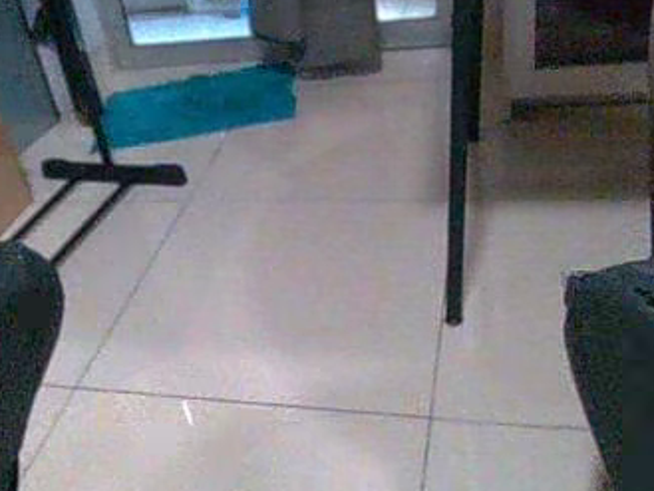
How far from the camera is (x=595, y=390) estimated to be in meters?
0.10

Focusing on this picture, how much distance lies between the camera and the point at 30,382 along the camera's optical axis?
0.09 m

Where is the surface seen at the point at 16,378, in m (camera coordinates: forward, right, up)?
(0.082, -0.032, -0.014)

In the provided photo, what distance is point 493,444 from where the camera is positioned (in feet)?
3.59

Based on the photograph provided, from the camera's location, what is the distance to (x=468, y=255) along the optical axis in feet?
4.59

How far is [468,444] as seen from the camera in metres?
1.10

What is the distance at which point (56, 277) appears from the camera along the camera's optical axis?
9.7 cm

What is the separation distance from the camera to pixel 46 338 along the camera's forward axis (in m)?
0.09

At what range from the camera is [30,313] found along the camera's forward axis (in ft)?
0.28

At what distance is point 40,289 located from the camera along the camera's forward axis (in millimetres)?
89
